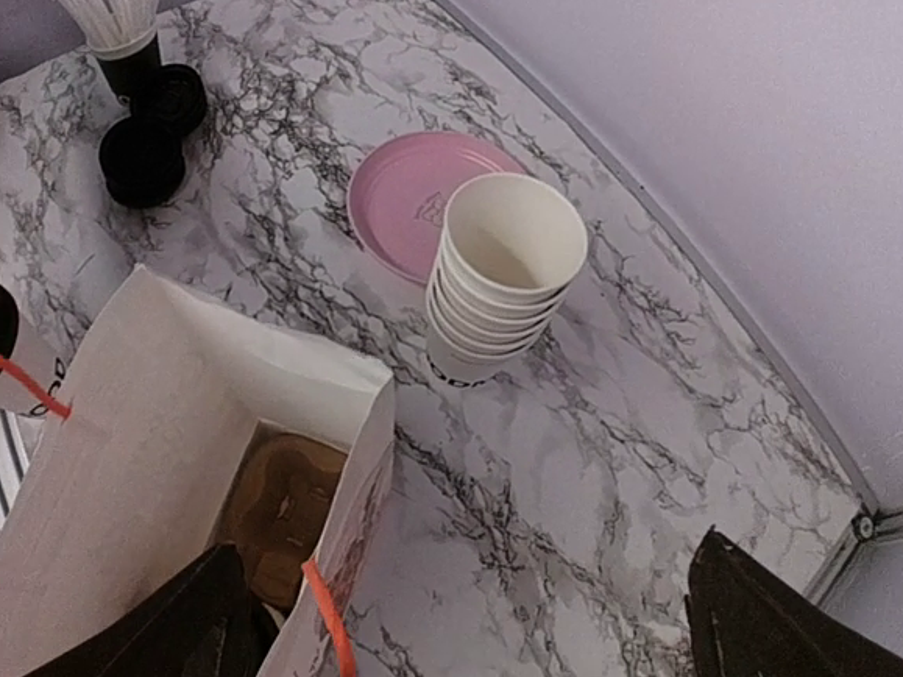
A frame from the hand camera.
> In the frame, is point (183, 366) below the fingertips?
No.
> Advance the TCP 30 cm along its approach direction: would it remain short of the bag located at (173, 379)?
No.
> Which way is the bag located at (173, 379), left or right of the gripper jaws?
From what I can see, left.
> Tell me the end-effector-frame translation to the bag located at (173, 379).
Shift 14.2 cm to the left, 4.8 cm down and 13.4 cm forward.
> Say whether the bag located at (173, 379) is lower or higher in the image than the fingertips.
In the image, the bag located at (173, 379) appears higher than the fingertips.
